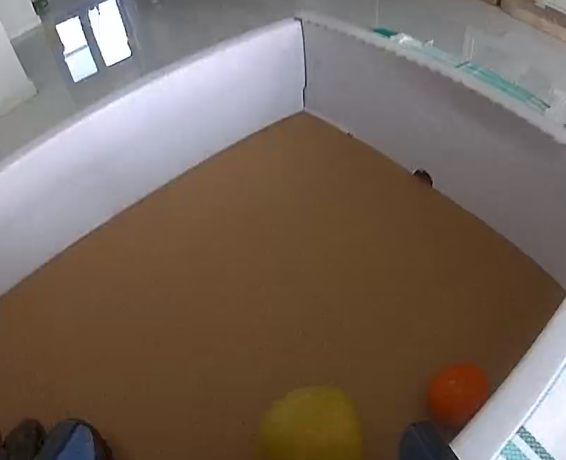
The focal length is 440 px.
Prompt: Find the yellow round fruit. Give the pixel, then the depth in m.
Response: (312, 434), 0.17 m

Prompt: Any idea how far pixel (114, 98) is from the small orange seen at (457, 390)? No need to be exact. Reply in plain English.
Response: They're about 0.28 m apart.

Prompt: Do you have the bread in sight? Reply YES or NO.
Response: NO

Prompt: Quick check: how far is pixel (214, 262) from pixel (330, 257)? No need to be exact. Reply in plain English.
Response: Somewhere around 0.08 m.

